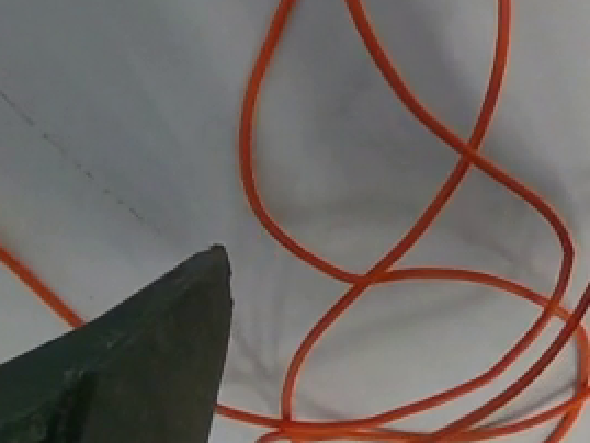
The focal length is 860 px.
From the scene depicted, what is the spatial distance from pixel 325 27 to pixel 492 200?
4.4cm

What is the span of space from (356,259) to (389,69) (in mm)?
37

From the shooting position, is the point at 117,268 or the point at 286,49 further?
the point at 117,268

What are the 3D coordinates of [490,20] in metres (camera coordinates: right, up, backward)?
(0.032, 0.033, -0.138)

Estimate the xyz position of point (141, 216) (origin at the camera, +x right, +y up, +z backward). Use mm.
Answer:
(-27, 1, -158)

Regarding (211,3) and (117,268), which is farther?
(117,268)

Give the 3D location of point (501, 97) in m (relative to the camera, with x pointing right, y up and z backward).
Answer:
(0.036, 0.021, -0.144)

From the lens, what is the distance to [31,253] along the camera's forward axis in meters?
0.162

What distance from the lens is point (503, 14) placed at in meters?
0.137

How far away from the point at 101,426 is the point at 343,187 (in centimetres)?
6.9

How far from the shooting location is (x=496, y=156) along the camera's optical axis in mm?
149

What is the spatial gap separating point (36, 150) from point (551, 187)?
9.0cm

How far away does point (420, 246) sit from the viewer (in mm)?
158

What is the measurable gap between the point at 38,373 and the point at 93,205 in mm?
62

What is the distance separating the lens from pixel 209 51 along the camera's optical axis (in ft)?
0.470

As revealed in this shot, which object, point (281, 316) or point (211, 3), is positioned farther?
point (281, 316)

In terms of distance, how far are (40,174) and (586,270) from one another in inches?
3.96

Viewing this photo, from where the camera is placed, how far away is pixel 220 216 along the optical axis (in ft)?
0.515

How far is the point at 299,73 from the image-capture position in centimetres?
14.4

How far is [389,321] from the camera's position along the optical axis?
0.166m

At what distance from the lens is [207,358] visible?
141mm
